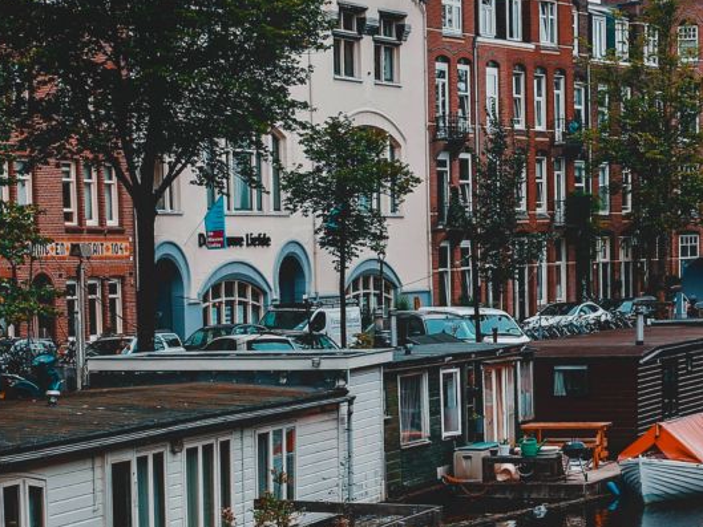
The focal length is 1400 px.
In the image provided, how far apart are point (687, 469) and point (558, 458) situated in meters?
3.27

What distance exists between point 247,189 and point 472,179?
1514 cm

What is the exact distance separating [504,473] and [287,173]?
50.7ft

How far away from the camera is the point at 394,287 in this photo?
6244 centimetres

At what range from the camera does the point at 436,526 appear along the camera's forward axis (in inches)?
1015

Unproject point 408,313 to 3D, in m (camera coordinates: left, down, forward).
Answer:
(-1.94, 1.70, 47.76)

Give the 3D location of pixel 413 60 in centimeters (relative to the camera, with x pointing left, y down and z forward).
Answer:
(-287, -932, 6372)

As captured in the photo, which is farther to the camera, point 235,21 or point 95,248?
point 95,248

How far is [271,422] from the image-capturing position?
1064 inches

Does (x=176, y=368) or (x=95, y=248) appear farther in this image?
(x=95, y=248)

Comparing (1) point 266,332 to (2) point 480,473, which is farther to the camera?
(1) point 266,332

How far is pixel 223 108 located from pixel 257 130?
110 centimetres

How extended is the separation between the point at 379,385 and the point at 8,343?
16343 millimetres

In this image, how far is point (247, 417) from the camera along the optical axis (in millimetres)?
25751

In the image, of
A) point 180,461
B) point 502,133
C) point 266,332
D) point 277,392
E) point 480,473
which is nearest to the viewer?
point 180,461

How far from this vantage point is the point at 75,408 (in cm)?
2556

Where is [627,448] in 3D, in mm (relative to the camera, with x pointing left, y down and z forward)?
(-7525, 5009, 38462)

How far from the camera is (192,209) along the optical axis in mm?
53902

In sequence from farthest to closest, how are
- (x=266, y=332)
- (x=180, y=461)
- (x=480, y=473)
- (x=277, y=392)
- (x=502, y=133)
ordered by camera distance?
(x=502, y=133)
(x=266, y=332)
(x=480, y=473)
(x=277, y=392)
(x=180, y=461)

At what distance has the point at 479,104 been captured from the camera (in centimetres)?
6725

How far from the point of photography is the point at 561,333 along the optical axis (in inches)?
2132

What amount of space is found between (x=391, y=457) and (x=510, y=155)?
107 feet

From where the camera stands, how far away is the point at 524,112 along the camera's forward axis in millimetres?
70316
